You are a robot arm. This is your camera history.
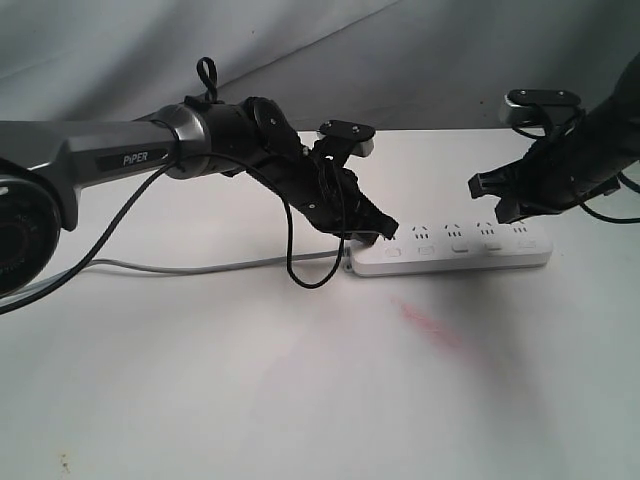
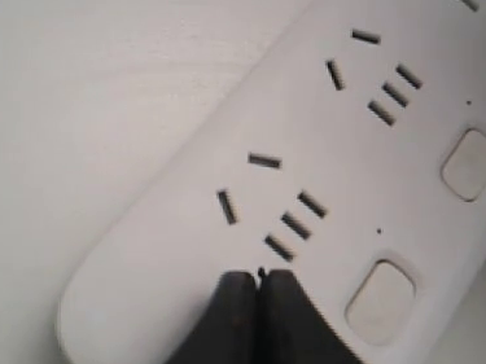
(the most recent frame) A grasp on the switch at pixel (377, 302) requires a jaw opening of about 1.2 centimeters.
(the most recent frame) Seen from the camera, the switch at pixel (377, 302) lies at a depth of 14.4 centimeters.
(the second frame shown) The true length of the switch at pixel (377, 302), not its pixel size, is 1.8 centimeters.
